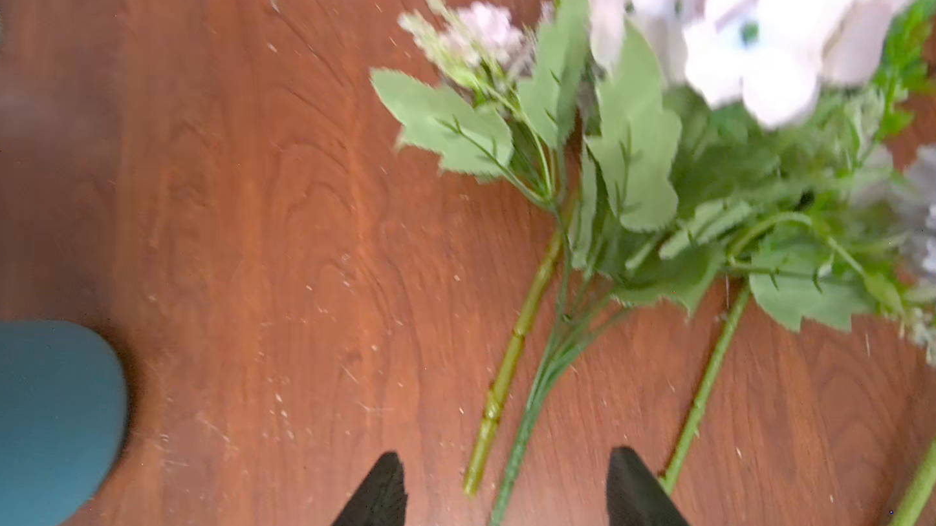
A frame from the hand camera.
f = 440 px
Query: how far left or right do the fingers have to go to be in line with the green flower stem at 929,470
Answer in centimeters. Answer in JSON. Use signs: + is right.
Result: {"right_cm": 18.6}
Query: How far is the green flower stem at 929,470 in front of your fingers, counting only the direction they point in centimeters? Answer in JSON.
Result: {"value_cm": 6.8}
